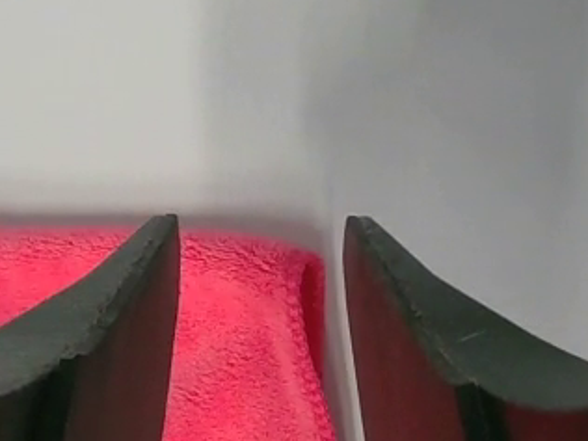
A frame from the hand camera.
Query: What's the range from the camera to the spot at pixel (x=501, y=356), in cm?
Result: 7.7 cm.
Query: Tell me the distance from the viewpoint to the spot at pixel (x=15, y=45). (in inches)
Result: 9.3 in.
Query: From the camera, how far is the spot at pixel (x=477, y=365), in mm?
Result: 74 mm.
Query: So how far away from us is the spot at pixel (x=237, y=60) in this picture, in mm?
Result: 202 mm.
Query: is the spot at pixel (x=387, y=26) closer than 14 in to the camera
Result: Yes.
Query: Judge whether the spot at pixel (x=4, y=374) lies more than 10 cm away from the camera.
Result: No.
